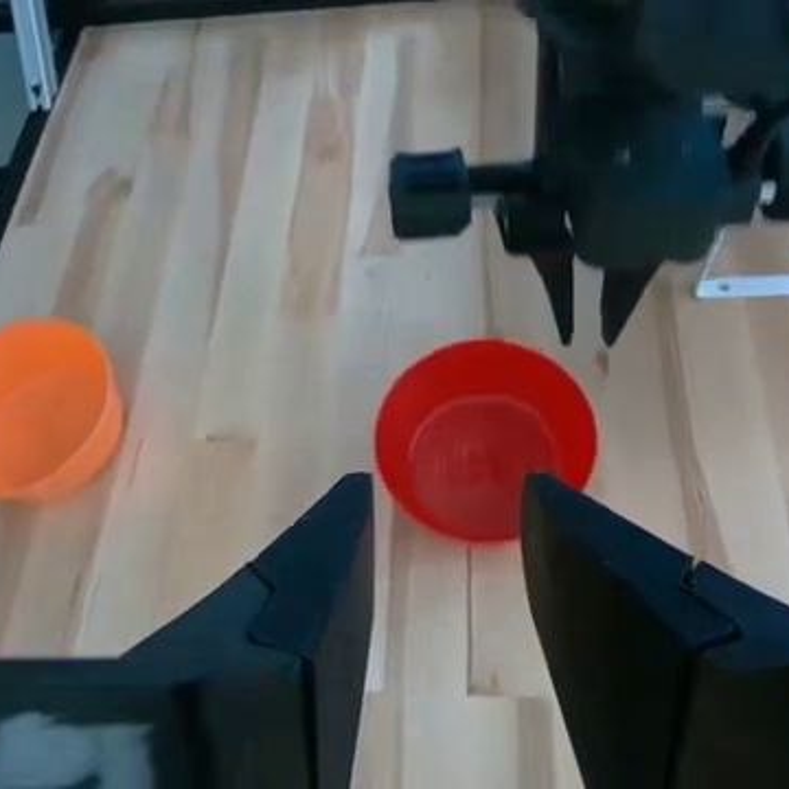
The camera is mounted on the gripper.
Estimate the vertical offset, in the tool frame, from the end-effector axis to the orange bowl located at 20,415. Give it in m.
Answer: It's 0.125m down.
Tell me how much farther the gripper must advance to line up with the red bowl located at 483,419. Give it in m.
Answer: 0.305m or so.
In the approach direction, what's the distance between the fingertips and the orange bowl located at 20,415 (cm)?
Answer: Around 33.8cm forward.
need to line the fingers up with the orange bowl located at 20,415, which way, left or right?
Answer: It's left for the orange bowl located at 20,415.
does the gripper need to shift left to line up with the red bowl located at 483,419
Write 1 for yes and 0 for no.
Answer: 0
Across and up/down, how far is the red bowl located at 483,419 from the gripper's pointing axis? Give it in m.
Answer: Go 0.042m right and 0.114m down.
